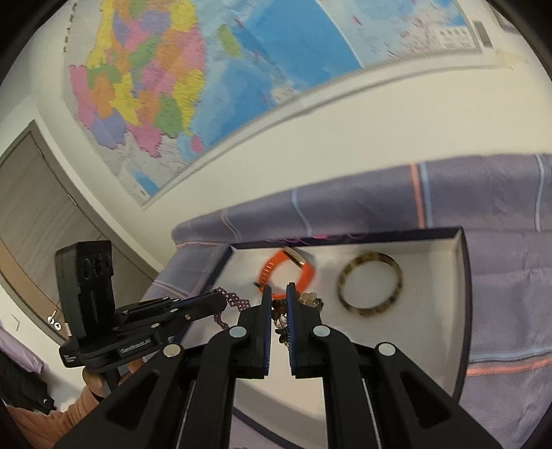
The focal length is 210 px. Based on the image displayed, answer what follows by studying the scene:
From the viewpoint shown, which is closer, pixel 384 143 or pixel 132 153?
pixel 384 143

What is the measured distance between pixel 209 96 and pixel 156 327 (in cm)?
27.7

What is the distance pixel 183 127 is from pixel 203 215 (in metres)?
0.222

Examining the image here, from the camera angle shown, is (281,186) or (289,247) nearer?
(289,247)

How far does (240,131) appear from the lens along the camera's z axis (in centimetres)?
26.0

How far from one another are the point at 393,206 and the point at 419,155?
0.067 metres

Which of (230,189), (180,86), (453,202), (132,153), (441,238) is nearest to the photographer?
(441,238)

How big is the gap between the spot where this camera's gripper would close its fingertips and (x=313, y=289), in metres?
0.090

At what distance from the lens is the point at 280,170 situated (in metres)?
0.289

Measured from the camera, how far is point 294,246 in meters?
0.242

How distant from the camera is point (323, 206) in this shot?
26.7 cm

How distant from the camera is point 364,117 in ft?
0.592

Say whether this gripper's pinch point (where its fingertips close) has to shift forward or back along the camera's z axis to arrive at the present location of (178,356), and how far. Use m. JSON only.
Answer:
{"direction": "back", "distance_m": 0.070}

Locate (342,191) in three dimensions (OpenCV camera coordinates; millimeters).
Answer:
(79, -57, 244)

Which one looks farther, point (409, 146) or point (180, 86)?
point (180, 86)

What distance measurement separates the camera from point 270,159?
280 millimetres

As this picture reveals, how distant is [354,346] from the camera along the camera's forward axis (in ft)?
0.217

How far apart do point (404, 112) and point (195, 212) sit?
0.483 m

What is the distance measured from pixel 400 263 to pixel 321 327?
0.130 m

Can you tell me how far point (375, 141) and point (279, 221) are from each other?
186mm

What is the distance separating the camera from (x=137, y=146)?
0.385 m

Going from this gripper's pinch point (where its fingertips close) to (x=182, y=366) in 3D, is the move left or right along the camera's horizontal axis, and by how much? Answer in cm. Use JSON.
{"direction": "left", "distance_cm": 3.4}

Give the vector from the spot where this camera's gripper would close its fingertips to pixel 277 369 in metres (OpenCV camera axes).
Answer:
(0.000, 0.084, 0.039)

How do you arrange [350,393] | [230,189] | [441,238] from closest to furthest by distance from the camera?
1. [350,393]
2. [441,238]
3. [230,189]

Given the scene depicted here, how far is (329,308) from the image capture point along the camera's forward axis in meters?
0.185

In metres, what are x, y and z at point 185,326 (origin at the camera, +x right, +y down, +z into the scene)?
(-0.078, 0.074, 0.158)

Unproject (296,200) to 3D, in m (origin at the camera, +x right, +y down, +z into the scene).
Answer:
(0.027, -0.053, 0.290)
